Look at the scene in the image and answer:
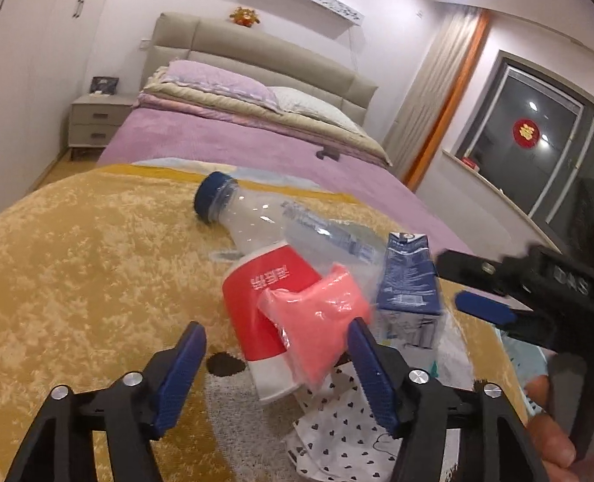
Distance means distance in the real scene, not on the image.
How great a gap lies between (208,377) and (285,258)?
0.078 metres

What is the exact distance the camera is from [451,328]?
0.812 feet

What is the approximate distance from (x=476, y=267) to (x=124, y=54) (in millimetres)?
2356

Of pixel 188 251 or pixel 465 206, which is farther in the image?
pixel 465 206

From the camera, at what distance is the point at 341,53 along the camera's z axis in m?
1.984

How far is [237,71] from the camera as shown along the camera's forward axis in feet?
5.359

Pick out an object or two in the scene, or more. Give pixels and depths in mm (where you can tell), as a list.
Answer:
- yellow plush round rug [60,274]: 118 mm
- red-labelled clear bottle [256,221]
- crinkled pink plastic wrapper [318,318]: 126 mm

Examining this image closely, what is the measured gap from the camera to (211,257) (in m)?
0.191

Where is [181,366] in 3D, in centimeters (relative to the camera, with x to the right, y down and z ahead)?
(-4.0, 4.4, 8.1)

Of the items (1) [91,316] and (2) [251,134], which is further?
(2) [251,134]

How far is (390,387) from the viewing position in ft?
0.237

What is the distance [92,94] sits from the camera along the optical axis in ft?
4.438

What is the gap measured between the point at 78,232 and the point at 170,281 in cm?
8.1

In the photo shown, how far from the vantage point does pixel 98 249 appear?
0.479ft

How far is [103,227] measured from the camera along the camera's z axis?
160mm

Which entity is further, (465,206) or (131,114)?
(465,206)

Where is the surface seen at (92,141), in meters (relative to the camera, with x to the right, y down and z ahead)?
(-1.396, -0.730, 1.379)

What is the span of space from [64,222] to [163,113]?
4.009 ft
